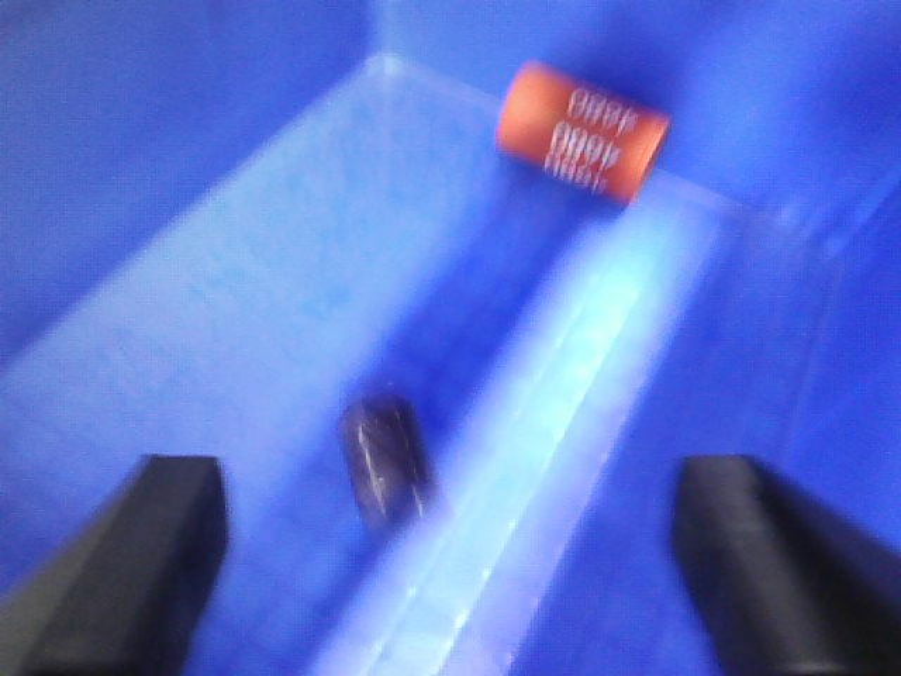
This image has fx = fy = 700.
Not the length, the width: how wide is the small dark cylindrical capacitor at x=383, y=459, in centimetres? Around 3.3cm.
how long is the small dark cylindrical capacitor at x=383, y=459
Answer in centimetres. Around 5.8cm.
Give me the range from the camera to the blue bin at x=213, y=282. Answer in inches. Around 13.6in.
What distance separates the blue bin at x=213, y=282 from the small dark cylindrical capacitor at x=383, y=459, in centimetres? Around 12.9cm.
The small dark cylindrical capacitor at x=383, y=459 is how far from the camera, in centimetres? Around 29.0cm.
